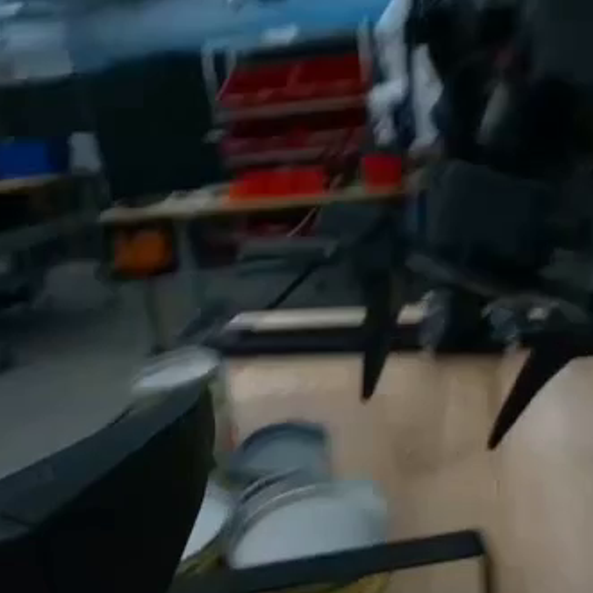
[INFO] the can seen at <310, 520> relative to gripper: left 41 millimetres, down 120 millimetres and forward 120 millimetres
